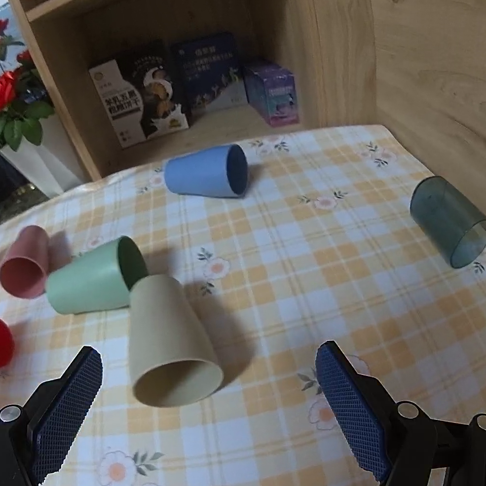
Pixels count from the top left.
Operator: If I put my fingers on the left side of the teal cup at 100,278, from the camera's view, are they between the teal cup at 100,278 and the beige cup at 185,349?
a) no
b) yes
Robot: a
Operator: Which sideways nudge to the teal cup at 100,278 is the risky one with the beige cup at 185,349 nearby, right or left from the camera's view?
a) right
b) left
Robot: a
